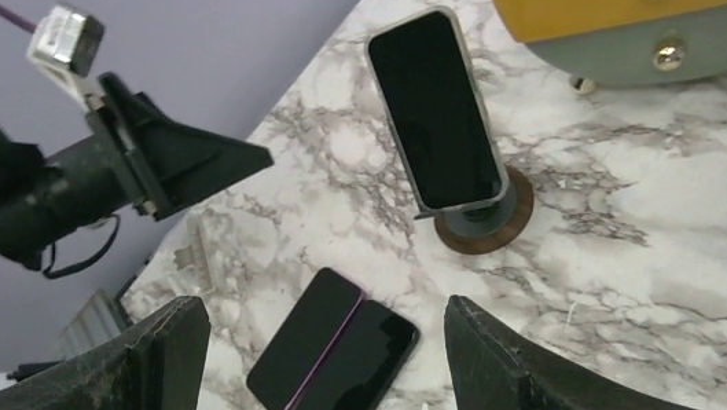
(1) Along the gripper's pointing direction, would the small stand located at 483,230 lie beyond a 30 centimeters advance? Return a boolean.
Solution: false
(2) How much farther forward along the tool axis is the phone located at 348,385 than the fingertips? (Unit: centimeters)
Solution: approx. 12.5 centimeters
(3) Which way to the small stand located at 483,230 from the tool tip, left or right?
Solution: right
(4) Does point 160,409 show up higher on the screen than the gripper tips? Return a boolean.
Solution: false
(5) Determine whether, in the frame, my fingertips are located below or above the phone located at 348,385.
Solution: above
